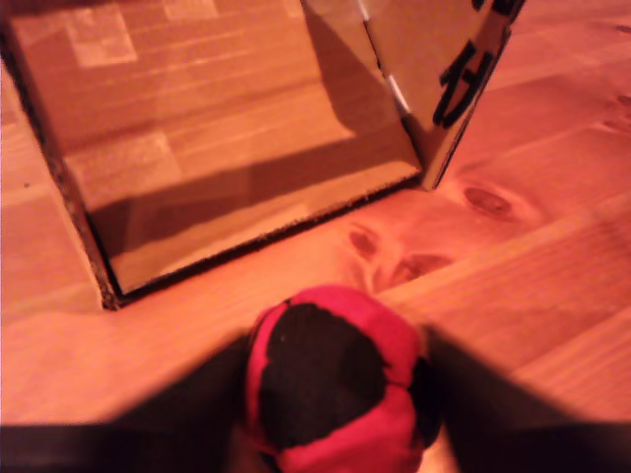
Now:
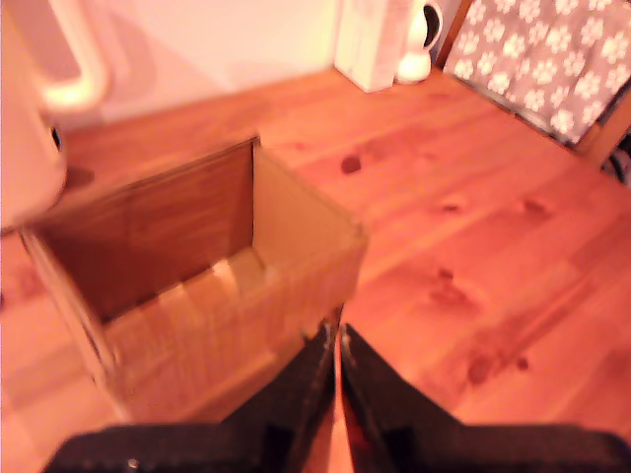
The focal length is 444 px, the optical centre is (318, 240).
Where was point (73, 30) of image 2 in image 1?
out of view
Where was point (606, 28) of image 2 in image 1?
out of view
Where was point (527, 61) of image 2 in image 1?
out of view
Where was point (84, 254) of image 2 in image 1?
out of view
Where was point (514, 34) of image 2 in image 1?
out of view
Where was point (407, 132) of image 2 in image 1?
out of view
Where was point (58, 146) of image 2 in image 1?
out of view
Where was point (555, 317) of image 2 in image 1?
out of view
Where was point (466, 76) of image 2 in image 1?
out of view
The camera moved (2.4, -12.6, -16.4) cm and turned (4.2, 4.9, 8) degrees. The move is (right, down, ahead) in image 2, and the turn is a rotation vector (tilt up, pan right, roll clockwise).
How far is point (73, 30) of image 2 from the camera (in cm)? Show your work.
Same point in image 1: out of view, so can't triangulate
Depth by eye ≈ 35.4 cm
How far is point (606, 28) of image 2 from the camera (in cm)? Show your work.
Same point in image 1: out of view, so can't triangulate
Depth by eye ≈ 60.1 cm
